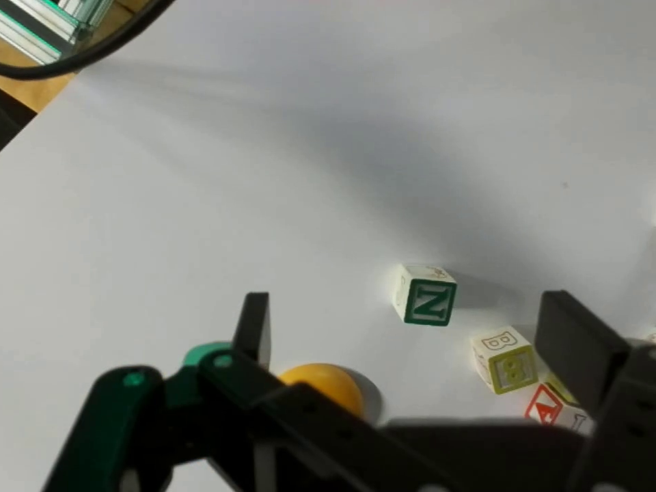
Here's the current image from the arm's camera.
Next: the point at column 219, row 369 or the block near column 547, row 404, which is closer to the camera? I'd say the point at column 219, row 369.
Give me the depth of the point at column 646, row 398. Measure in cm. That's 9.5 cm.
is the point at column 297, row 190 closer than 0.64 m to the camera Yes
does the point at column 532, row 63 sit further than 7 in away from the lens Yes
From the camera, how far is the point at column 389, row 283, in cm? Looks like 33.1 cm.
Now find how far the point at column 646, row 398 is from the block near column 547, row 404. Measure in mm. 288 mm
